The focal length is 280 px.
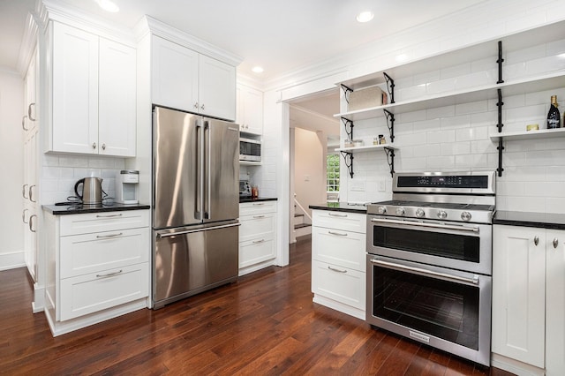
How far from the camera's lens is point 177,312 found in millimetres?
2580

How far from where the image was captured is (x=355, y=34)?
9.31ft

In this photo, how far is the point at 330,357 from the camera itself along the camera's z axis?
1912 mm

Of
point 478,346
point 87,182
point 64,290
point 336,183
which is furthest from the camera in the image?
point 336,183

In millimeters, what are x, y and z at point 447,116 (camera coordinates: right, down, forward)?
(1500, -656, 2537)

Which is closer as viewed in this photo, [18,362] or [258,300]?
[18,362]

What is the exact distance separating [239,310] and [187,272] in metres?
0.67

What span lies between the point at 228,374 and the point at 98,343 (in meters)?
1.09

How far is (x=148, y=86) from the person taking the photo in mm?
2664

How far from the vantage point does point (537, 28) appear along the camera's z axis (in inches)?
73.5

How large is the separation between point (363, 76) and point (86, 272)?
303 centimetres

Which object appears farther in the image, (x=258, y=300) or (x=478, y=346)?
(x=258, y=300)

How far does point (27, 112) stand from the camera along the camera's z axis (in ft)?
11.3

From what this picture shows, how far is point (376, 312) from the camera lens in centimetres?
224

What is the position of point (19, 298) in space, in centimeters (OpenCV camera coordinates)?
(-266, 112, 282)

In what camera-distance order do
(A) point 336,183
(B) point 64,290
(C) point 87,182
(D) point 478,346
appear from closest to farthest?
(D) point 478,346
(B) point 64,290
(C) point 87,182
(A) point 336,183

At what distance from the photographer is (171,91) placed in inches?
110

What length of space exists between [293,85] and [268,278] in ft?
8.47

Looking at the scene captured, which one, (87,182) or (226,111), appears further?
(226,111)

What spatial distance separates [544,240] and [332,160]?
7383mm

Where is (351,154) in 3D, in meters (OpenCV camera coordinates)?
(0.79, -0.38, 3.16)

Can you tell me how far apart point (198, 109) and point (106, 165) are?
115 cm

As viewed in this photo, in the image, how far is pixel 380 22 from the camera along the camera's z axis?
8.57 ft
